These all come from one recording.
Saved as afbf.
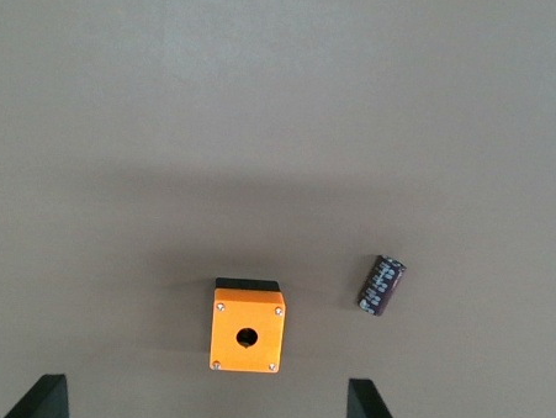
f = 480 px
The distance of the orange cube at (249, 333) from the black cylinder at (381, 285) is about 15.3 cm.
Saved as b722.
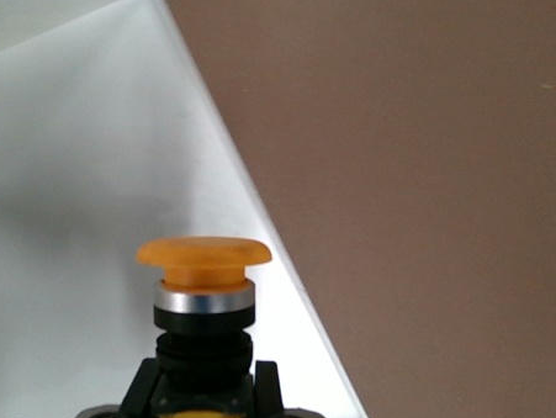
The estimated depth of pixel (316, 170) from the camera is 43.6 cm.
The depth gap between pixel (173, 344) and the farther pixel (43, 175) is 12.0 cm.
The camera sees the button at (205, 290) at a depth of 13.6 cm.
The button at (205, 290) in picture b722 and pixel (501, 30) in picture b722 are 43.8 cm apart.
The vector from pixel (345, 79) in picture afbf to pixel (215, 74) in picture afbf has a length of 13.2 cm.
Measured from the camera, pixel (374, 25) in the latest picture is 43.7 cm away.
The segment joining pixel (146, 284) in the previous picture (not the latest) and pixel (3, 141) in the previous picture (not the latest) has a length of 21.1 cm.
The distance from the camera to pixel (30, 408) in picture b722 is 25.1 cm.
